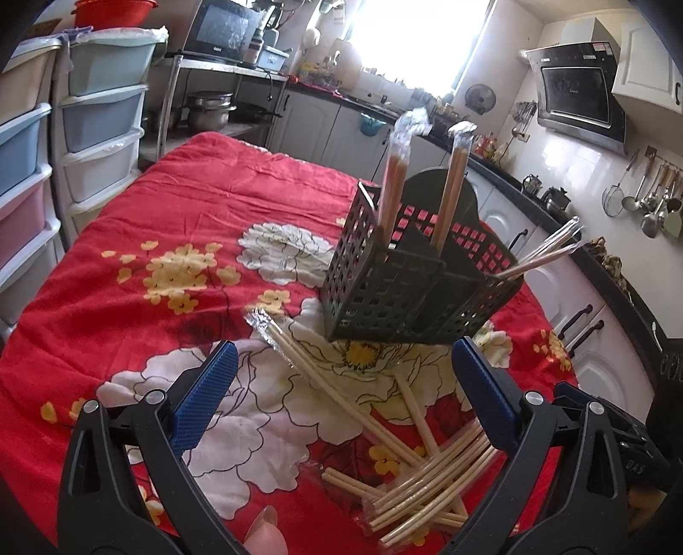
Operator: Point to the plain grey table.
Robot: The camera can't see the plain grey table from here.
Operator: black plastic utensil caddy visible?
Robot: Yes.
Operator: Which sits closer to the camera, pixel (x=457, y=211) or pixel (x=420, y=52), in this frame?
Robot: Pixel (x=457, y=211).
